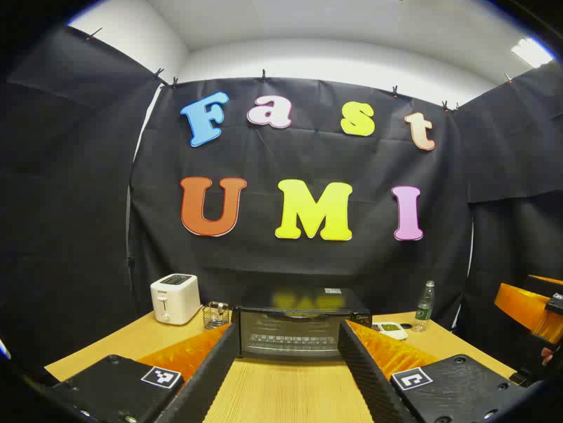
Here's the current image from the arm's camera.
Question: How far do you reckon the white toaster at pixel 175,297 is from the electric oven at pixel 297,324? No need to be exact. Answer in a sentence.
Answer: The 3D distance between the white toaster at pixel 175,297 and the electric oven at pixel 297,324 comes to 40 centimeters.

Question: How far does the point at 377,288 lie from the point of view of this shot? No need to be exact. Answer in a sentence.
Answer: The estimated depth of the point at 377,288 from the camera is 87 centimeters.

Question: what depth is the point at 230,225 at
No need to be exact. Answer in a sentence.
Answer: The distance between the lens and the point at 230,225 is 93 centimeters.

